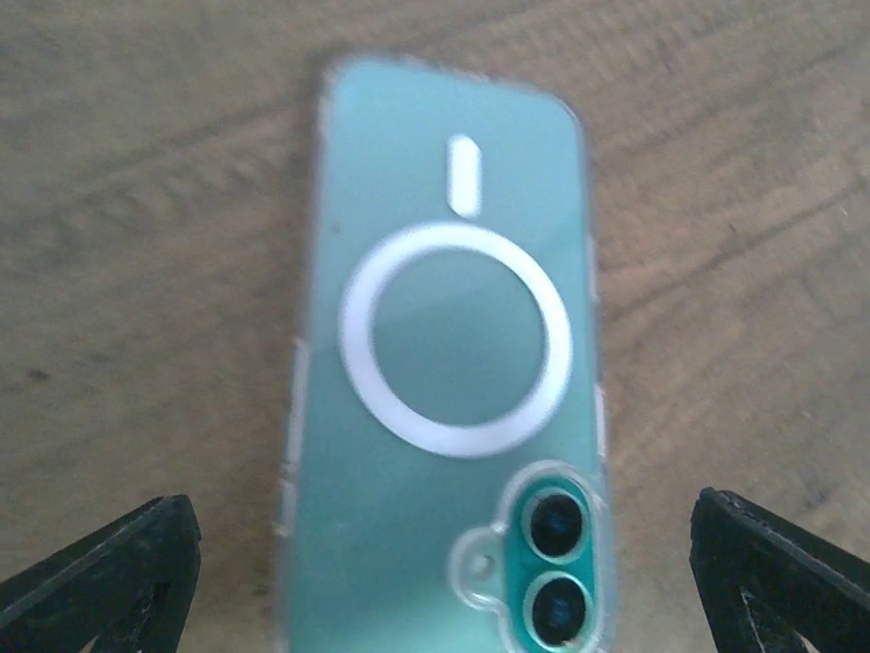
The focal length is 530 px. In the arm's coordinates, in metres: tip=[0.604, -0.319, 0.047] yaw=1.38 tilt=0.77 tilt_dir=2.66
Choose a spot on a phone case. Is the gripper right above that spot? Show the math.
Phone case: pixel (445, 421)
Spot straight below the gripper: (420, 520)
Gap right in the picture ≈ 0.006 m
Gap up in the picture ≈ 0.021 m
Picture right, in the arm's axes = (cos(yaw), sin(yaw)) = (cos(1.38), sin(1.38)) = (0.190, 0.982)
Picture up, in the arm's axes = (-sin(yaw), cos(yaw)) = (-0.982, 0.190)
Move = gap right · picture right + gap up · picture up = 0.006 · (0.190, 0.982) + 0.021 · (-0.982, 0.190) = (-0.019, 0.010) m
Target = tip + move = (0.604, -0.319) + (-0.019, 0.010) = (0.585, -0.309) m
Length of the move = √((-0.019)² + 0.010²) = 0.021 m
Lined up (within 0.02 m)? 0.021 ≥ 0.02, so no
